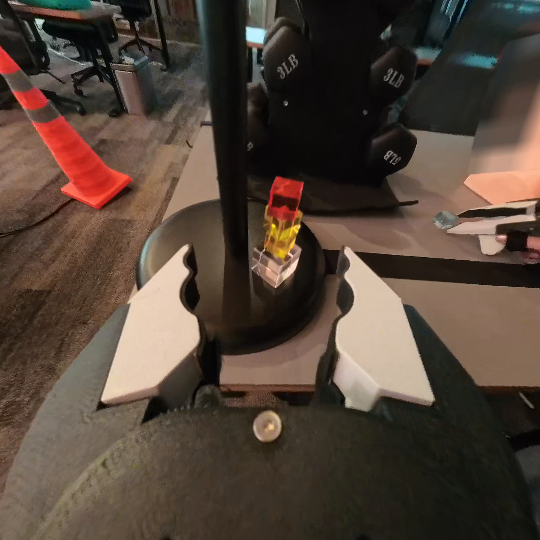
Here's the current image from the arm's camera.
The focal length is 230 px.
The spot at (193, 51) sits 4.33 metres from the camera.
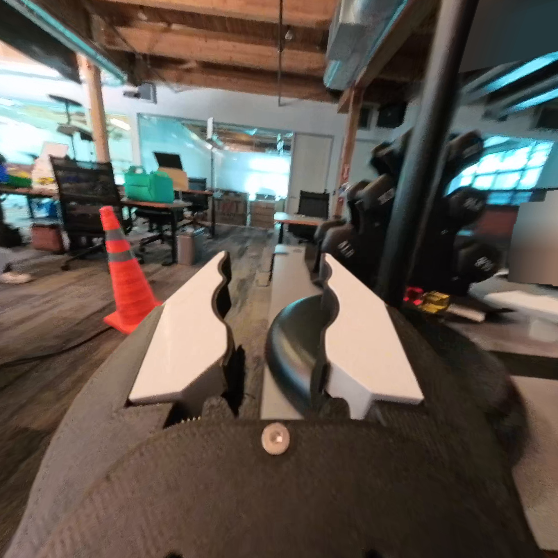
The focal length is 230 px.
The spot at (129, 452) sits 0.05 metres from the camera.
